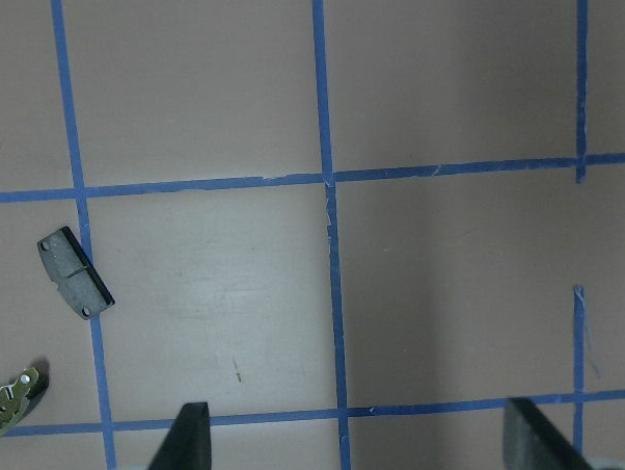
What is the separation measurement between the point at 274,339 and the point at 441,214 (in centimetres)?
20.6

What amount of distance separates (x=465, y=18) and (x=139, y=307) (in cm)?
41.7

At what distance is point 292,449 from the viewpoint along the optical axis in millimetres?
498

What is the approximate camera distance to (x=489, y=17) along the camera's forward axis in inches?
17.52

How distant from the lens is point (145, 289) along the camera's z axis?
1.569 feet

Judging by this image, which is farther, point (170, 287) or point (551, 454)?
point (170, 287)

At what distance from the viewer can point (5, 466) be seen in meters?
0.501

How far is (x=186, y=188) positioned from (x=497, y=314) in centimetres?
33.1

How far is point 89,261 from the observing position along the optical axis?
1.557ft

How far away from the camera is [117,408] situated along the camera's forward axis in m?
0.493

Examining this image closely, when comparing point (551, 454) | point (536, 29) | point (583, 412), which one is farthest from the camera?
point (583, 412)

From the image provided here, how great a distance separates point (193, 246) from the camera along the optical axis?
1.552ft

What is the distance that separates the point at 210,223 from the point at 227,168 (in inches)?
2.18

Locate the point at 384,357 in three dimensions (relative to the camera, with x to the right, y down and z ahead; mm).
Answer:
(73, 123, 485)

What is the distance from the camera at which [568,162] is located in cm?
46.0

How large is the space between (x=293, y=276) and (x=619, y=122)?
13.60 inches

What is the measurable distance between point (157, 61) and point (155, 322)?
0.252 metres

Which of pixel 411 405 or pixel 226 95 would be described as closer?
pixel 226 95

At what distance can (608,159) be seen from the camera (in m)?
0.460

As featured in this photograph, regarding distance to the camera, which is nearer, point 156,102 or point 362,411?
point 156,102

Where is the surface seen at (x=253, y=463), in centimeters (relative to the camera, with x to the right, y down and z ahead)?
(-6.1, 23.7, 50.0)

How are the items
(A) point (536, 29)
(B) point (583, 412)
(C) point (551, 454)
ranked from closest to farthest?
(C) point (551, 454) < (A) point (536, 29) < (B) point (583, 412)

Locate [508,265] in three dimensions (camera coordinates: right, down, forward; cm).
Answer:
(19.3, 3.0, 47.3)
